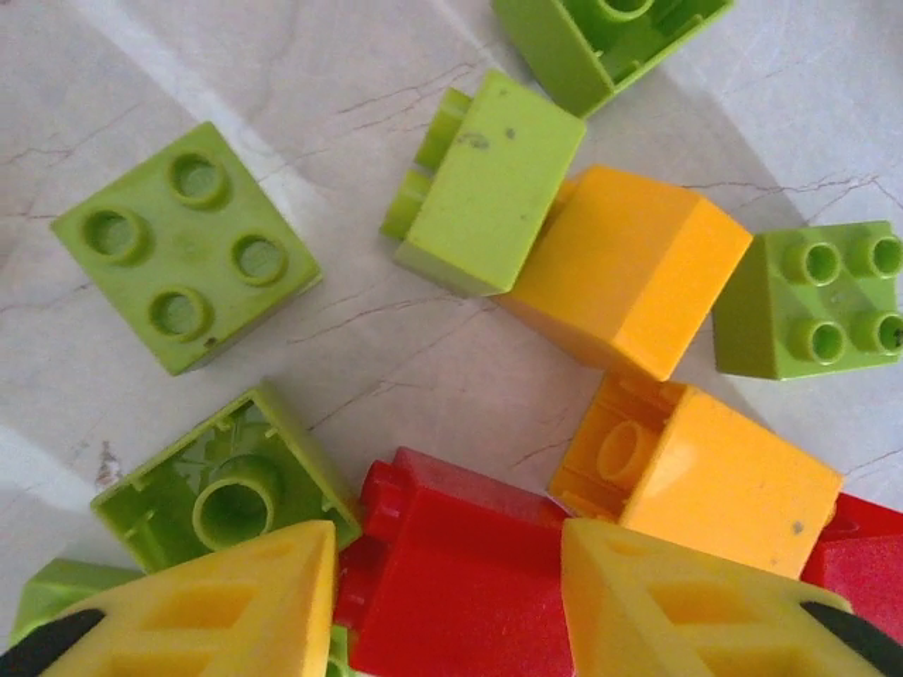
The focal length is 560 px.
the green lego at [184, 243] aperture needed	1.2 inches
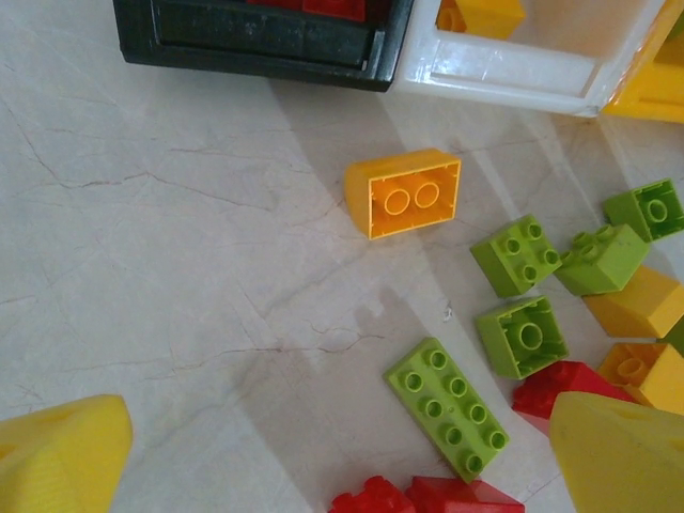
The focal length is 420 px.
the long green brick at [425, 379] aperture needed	1.2 inches
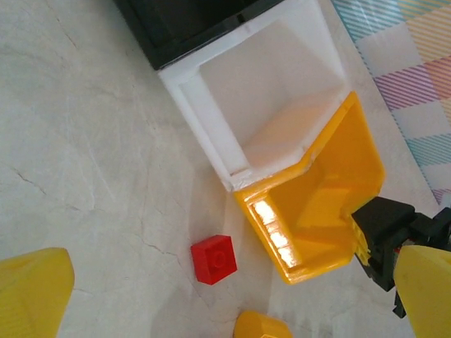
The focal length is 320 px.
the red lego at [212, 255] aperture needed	1.4 inches
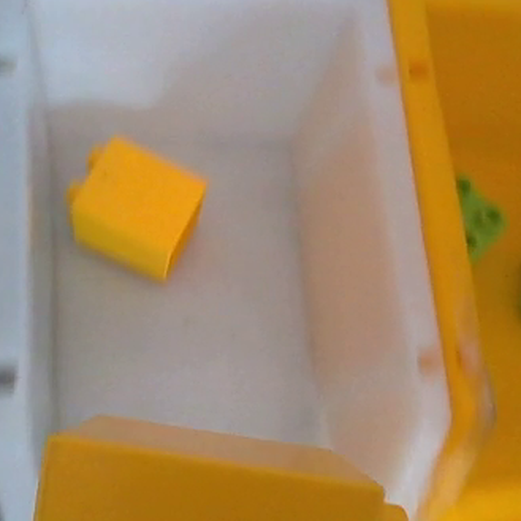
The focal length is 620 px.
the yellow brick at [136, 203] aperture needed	1.6 inches
